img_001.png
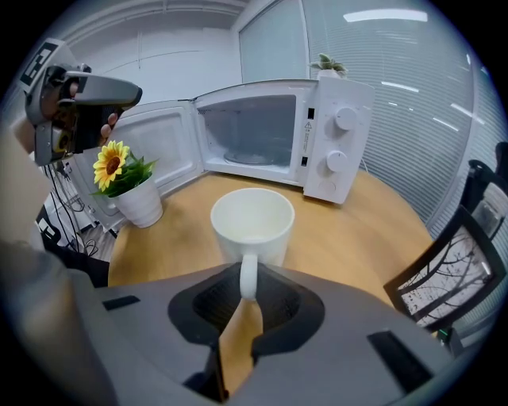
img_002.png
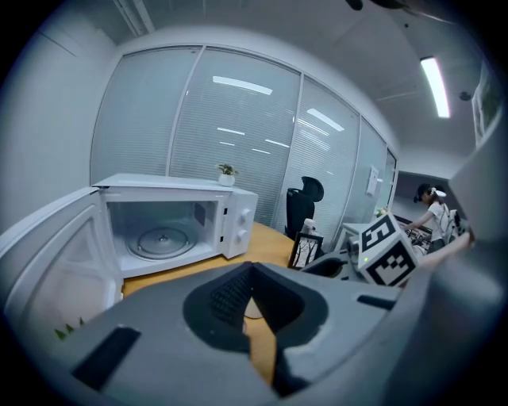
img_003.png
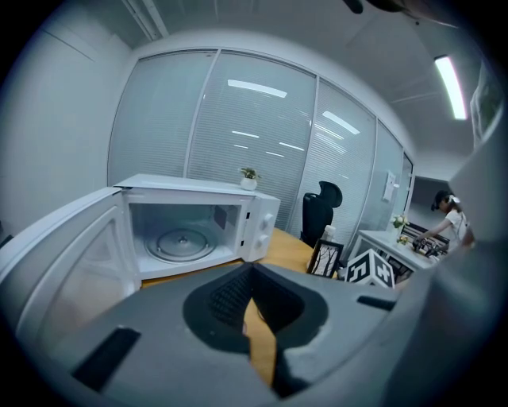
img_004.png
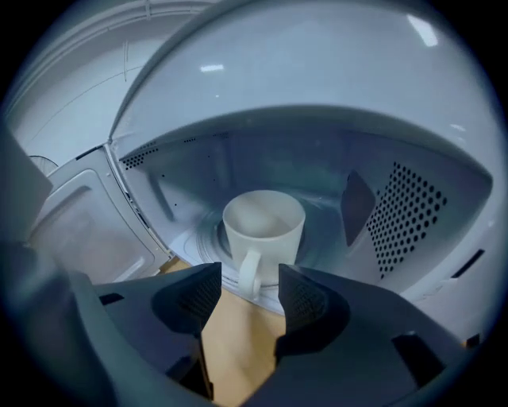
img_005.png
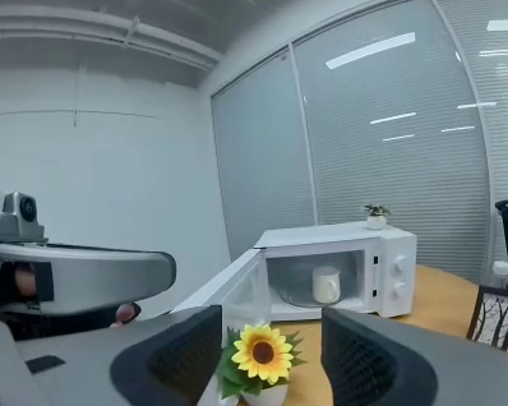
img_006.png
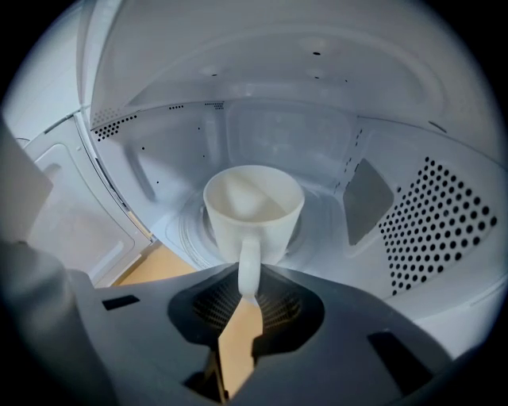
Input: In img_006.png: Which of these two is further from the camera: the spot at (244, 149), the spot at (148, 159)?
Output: spot at (244, 149)
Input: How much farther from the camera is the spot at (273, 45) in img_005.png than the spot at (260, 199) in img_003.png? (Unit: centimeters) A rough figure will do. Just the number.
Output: 106
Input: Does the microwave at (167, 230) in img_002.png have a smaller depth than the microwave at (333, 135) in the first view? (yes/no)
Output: No
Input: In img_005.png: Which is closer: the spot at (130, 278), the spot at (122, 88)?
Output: spot at (130, 278)
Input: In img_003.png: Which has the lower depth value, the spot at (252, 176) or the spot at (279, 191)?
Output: spot at (252, 176)
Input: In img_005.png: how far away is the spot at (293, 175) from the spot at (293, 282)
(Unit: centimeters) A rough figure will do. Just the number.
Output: 90
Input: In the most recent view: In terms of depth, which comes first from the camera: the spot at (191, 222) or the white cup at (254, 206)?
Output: white cup at (254, 206)
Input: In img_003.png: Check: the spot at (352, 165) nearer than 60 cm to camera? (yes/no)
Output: No
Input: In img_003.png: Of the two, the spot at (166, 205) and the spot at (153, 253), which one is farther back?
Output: spot at (166, 205)
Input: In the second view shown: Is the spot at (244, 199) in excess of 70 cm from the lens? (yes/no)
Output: No
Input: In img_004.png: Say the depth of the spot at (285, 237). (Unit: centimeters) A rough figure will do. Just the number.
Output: 9
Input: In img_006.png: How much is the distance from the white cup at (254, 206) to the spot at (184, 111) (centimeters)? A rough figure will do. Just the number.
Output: 21
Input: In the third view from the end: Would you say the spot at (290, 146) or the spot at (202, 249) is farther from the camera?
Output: spot at (290, 146)
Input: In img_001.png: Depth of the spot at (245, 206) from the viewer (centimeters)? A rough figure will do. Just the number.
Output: 14
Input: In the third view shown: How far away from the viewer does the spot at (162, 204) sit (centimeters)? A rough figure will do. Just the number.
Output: 42
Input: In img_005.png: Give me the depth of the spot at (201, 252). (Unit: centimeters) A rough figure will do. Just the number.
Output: 190
